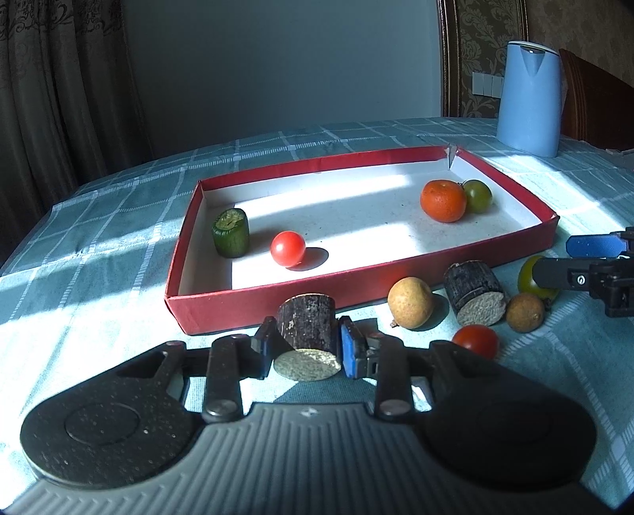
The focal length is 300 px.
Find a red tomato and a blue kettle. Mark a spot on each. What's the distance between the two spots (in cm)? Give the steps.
Red tomato: pixel (289, 245), depth ≈ 21.0 cm
Blue kettle: pixel (529, 117), depth ≈ 41.5 cm
Difference in the image plane ≈ 51.8 cm
Depth difference = 41.5 − 21.0 = 20.5 cm
Distance = √(difference in the image plane² + depth difference²) = √(51.8² + 20.5²) = 55.7 cm
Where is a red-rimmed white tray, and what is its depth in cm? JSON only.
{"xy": [366, 229], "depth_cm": 25.7}
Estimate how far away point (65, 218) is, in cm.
37.3
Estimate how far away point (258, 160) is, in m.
0.447
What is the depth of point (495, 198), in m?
0.280
